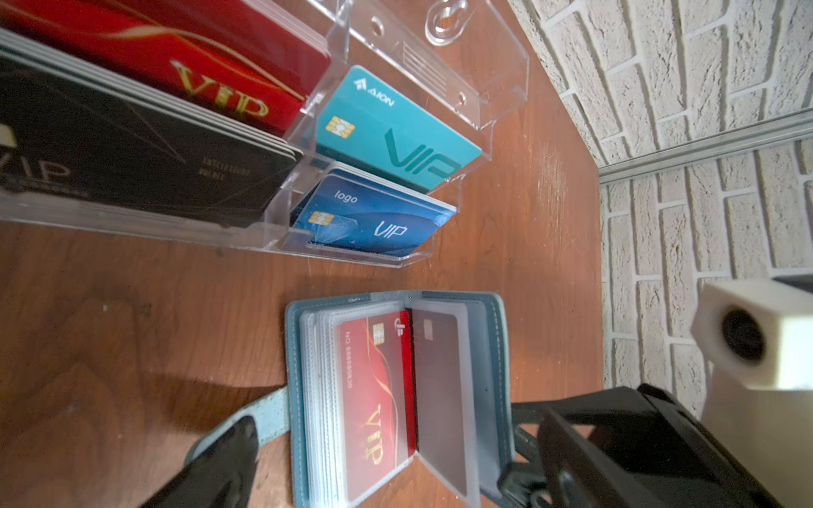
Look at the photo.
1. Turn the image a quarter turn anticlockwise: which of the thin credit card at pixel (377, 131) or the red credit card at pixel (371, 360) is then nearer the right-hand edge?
the red credit card
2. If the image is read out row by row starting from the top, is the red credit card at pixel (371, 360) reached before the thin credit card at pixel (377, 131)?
no
